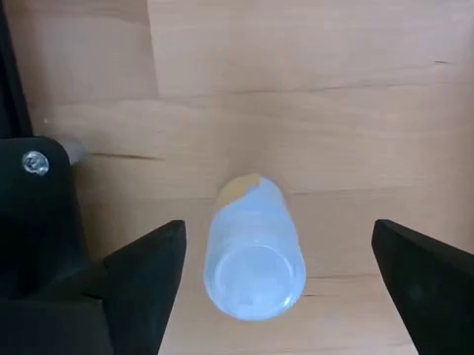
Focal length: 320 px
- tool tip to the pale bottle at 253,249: 0.7 in
